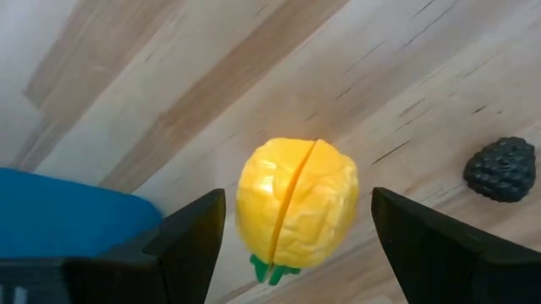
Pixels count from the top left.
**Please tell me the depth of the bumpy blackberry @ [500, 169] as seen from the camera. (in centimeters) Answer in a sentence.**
In this image, the depth of the bumpy blackberry @ [500, 169] is roughly 10.9 cm.

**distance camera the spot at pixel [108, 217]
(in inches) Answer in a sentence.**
Relative to the camera, the spot at pixel [108, 217] sits at a depth of 5.0 in.

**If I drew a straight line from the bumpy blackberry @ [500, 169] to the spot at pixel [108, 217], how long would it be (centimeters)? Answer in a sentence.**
Going straight from the bumpy blackberry @ [500, 169] to the spot at pixel [108, 217] covers 17.1 cm.

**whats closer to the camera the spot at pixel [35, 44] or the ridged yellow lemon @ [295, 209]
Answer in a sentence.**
Of the spot at pixel [35, 44] and the ridged yellow lemon @ [295, 209], the lower depth value goes to the ridged yellow lemon @ [295, 209].

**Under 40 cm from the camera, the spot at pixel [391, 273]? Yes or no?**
yes

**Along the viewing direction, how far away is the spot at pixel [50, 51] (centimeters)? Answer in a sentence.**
The camera sees the spot at pixel [50, 51] at a depth of 12.4 cm.

